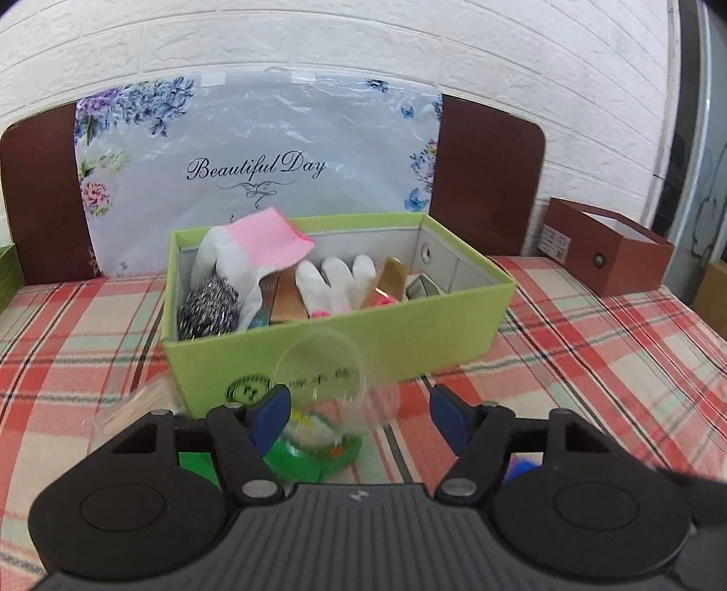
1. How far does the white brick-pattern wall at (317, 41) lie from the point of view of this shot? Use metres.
0.317 m
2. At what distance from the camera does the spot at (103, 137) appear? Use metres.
0.281 m
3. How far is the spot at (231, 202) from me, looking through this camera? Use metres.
0.384 m
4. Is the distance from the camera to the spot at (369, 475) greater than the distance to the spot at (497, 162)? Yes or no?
No
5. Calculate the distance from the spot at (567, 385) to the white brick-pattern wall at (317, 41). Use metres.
0.485 m
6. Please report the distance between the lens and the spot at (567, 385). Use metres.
0.292 m
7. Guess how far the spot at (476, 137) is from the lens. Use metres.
0.419 m
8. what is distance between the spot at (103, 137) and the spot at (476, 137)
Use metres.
0.497 m
